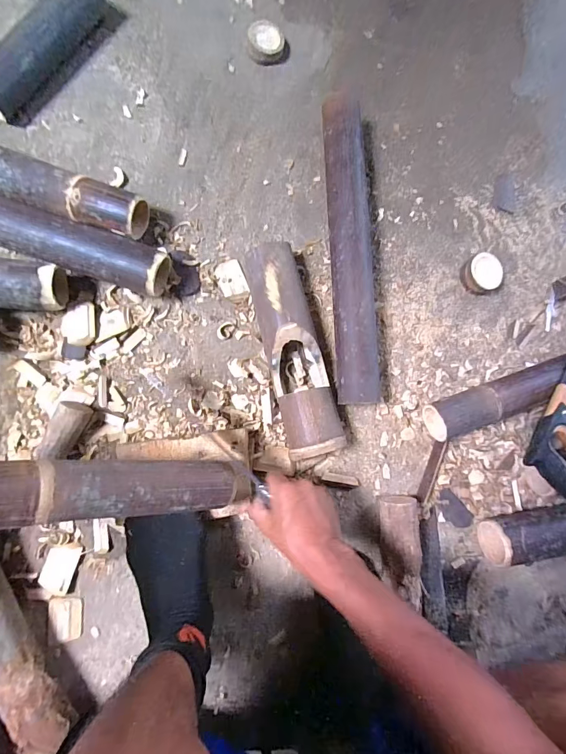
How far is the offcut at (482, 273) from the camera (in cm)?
64.5
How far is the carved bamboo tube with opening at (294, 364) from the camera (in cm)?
57.0
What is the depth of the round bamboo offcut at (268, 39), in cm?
64.3
